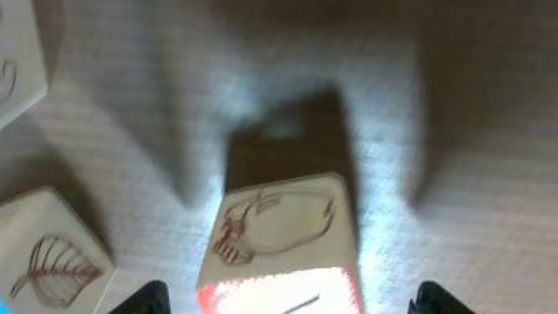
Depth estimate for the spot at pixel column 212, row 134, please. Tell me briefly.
The camera is 9.9 cm from the spot at pixel column 212, row 134.

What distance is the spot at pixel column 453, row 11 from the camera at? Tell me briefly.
It's roughly 8.3 cm from the lens.

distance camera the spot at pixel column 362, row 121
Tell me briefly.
Its depth is about 9.6 cm.

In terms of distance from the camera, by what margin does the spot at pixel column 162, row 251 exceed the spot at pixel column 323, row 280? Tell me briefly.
4.0 cm behind.

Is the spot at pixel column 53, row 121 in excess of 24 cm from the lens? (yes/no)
no

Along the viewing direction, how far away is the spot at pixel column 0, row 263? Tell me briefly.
It's roughly 9.1 cm from the lens.

